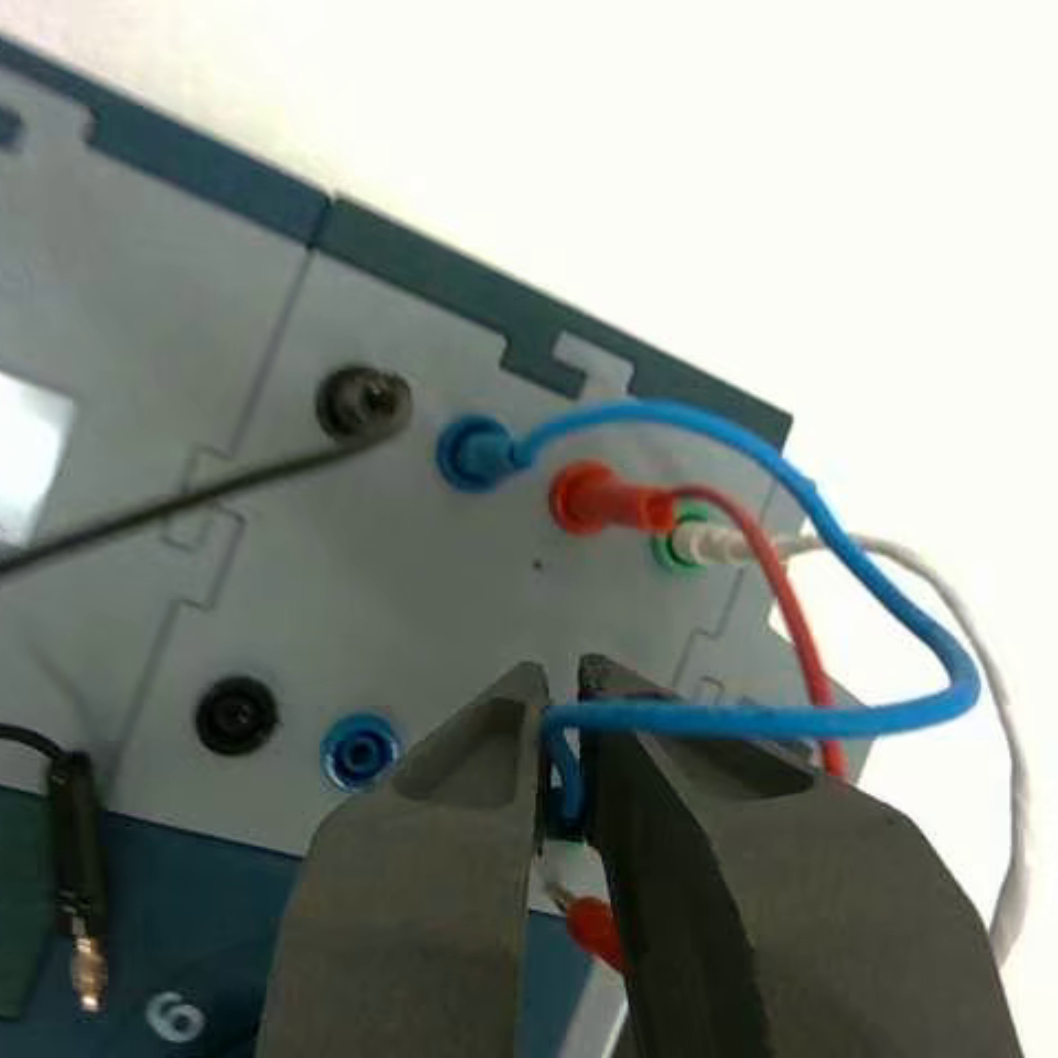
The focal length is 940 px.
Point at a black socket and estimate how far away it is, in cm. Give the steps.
Pixel: (236, 715)
Edge pixels: (195, 716), (276, 716)
Size in pixels = 276 - 195 = 81 px
Physical size ≈ 1.3 cm
Depth = focal length × physical size / size in pixels = 940 × 1.3 / 81 = 15.1 cm
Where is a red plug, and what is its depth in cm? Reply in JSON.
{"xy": [594, 501], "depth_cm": 17.0}
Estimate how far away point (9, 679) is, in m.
0.150
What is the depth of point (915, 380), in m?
0.283
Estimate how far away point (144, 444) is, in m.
0.153
